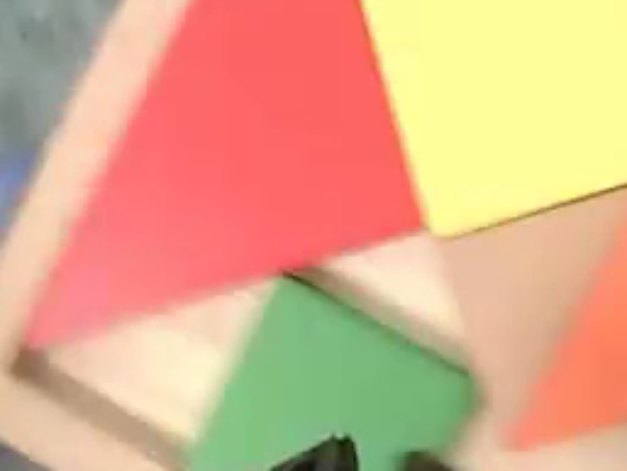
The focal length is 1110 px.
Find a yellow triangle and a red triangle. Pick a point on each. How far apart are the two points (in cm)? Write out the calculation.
Yellow triangle: pixel (547, 79), depth: about 17.9 cm
Red triangle: pixel (254, 169), depth: about 18.5 cm
Gap in the image plane: about 5.0 cm
Depth gap = 18.5 - 17.9 = 0.6 cm
Total distance = sqrt(gap in the image plane^2 + depth gap^2) = sqrt(5.0^2 + 0.6^2) = 5.0 cm
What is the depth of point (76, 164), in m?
0.187
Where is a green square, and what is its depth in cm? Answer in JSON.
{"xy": [325, 372], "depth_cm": 18.5}
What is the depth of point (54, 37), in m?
0.192
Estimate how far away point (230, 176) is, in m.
0.185
